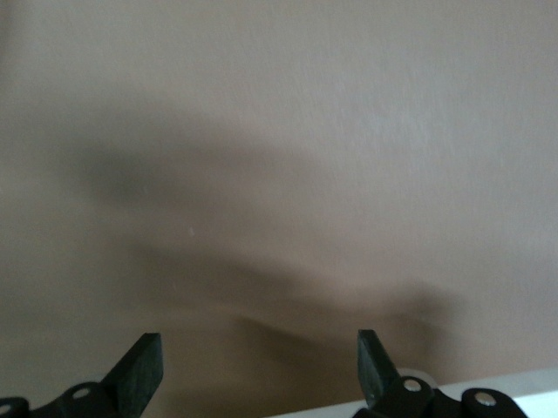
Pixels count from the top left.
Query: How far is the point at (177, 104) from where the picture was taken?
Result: 170 mm, roughly.
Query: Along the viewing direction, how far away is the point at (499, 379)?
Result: Somewhere near 210 mm.
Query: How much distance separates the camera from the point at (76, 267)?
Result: Roughly 189 mm.
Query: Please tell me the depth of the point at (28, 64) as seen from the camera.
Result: I'd estimate 164 mm.
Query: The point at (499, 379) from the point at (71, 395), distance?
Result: 233 mm
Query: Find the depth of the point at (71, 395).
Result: 103 mm.
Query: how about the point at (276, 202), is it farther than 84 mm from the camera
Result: Yes
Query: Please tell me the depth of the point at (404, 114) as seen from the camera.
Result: That's 174 mm.
